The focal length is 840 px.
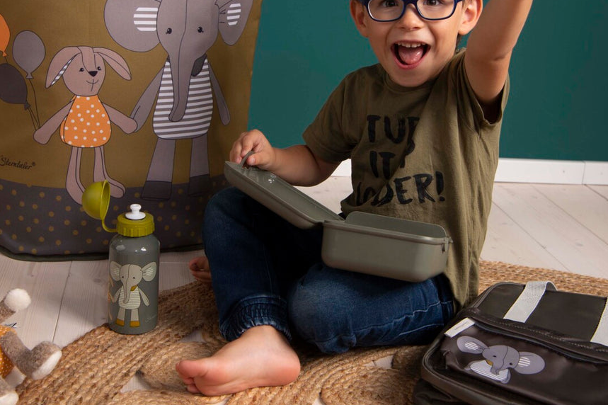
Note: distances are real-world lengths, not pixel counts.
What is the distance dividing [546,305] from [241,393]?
40cm

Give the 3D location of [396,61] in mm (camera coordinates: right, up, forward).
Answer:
(120, 184, 1083)

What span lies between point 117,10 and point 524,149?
1071 millimetres

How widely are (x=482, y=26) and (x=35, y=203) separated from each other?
0.75 metres

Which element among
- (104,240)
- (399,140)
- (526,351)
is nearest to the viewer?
(526,351)

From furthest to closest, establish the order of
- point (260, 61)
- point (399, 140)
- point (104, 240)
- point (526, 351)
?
1. point (260, 61)
2. point (104, 240)
3. point (399, 140)
4. point (526, 351)

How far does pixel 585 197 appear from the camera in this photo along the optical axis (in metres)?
1.88

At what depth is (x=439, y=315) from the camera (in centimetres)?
110

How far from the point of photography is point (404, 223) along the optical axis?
1.02 meters

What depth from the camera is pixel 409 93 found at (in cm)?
112

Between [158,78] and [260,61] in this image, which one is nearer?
[158,78]

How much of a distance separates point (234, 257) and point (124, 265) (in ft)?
0.48

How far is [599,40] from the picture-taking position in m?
1.88

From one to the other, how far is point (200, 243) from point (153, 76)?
1.02ft

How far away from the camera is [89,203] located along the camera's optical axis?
1154 mm

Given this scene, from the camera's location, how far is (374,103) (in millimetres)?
1160

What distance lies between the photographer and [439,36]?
3.47 ft

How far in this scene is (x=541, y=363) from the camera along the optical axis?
0.94m

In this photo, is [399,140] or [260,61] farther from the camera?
[260,61]

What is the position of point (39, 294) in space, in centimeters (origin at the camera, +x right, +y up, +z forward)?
(-39, -13, 122)

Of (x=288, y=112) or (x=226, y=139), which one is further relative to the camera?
(x=288, y=112)

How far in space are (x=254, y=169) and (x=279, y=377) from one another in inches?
10.9

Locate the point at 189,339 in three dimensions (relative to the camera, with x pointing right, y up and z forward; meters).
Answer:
(-0.15, -0.18, 1.13)
